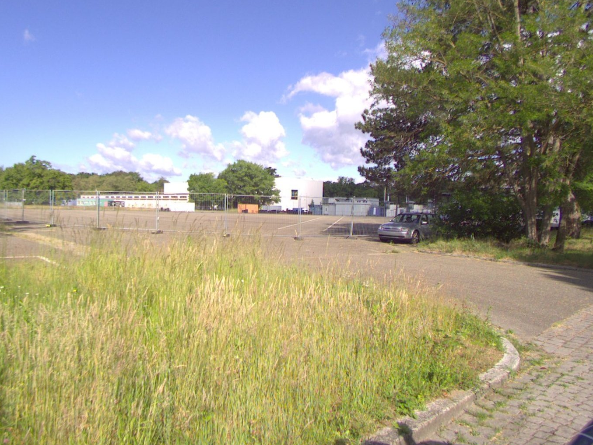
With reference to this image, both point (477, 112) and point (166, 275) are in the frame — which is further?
point (477, 112)

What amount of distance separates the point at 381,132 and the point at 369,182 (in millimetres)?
2868

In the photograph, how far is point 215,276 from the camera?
5.11 m

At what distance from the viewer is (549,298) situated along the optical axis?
854 cm

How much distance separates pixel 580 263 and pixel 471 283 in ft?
21.1

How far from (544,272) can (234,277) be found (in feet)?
31.7

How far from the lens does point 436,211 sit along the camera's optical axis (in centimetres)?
2040

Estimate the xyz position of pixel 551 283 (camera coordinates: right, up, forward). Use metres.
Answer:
(5.49, -1.27, 10.24)

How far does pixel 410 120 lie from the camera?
25017 mm

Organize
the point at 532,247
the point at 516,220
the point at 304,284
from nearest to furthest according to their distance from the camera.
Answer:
the point at 304,284 < the point at 532,247 < the point at 516,220

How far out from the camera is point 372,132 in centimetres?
2486

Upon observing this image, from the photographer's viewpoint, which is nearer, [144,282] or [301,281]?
[144,282]

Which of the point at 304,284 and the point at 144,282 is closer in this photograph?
the point at 144,282

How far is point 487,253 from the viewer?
15.8m

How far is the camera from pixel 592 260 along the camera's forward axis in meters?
14.3

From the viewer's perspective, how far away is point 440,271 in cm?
1112

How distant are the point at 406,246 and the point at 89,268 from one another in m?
16.1

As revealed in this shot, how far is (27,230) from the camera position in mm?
19535

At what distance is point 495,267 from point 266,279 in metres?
8.46

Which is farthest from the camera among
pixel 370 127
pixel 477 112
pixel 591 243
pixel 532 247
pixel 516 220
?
pixel 370 127

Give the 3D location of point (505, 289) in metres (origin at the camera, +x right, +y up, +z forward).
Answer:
(4.08, -1.27, 9.19)

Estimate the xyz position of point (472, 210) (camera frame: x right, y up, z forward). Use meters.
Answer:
(7.06, 0.46, 18.64)

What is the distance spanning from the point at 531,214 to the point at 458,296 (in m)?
10.7
